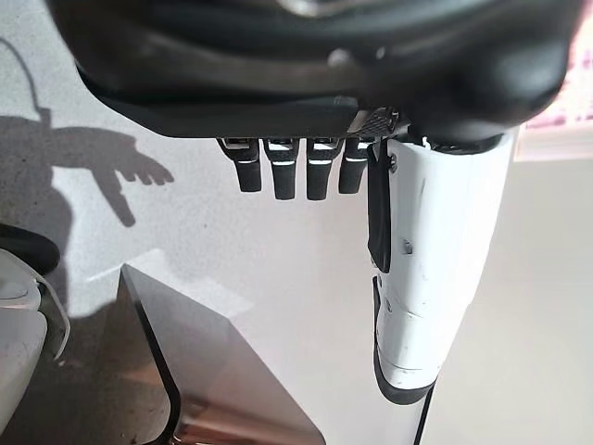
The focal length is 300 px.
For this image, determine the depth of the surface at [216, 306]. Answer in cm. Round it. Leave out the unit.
70

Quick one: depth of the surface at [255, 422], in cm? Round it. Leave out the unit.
33

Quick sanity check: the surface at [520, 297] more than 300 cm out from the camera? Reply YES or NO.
NO

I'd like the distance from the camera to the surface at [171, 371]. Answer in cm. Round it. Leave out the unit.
30

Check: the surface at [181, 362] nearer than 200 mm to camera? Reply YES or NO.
NO

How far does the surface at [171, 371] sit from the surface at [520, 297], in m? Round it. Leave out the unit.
1.75

